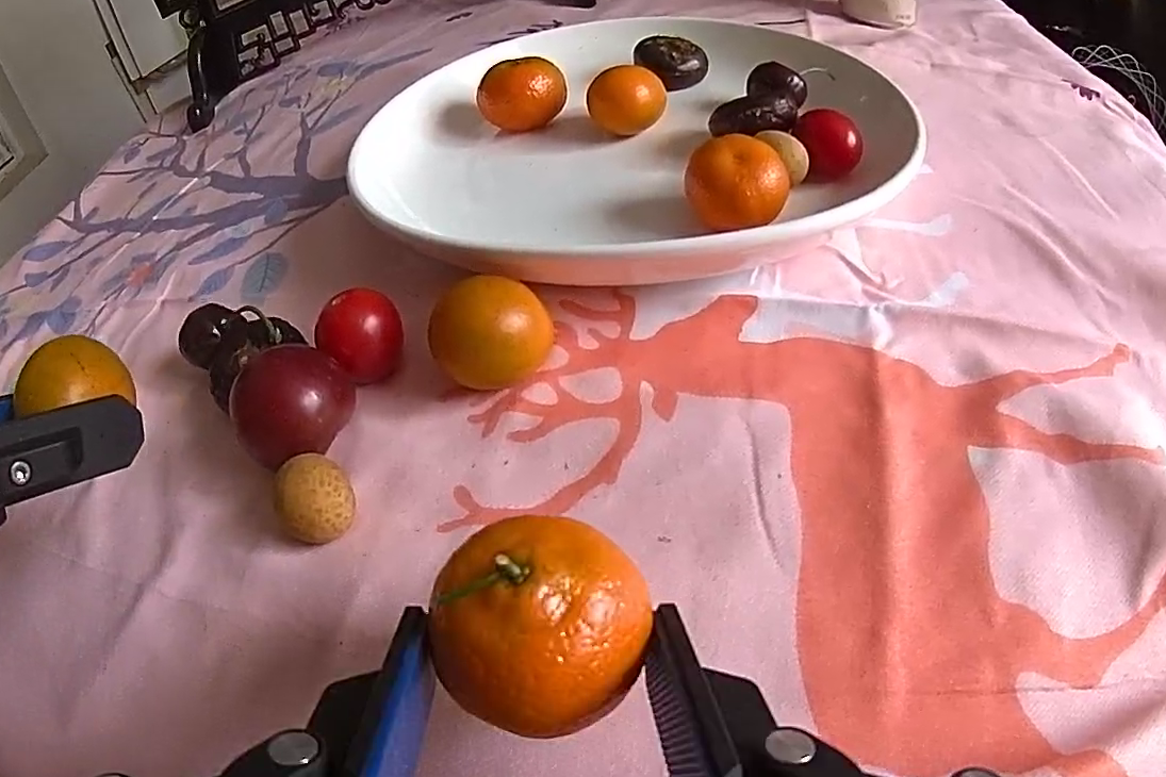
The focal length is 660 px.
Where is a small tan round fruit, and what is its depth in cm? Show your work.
Location: (314, 491)
Edge pixels: (295, 457), (333, 540)
Apparent size = √((333 − 295)² + (540 − 457)²) = 91 px
Physical size ≈ 2.6 cm
Depth = focal length × physical size / apparent size = 660 × 2.6 / 91 = 18.9 cm
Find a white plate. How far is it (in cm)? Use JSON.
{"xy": [568, 203], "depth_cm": 25.7}
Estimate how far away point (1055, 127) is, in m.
0.25
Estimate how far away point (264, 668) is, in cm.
16.2
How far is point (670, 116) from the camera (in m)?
0.29
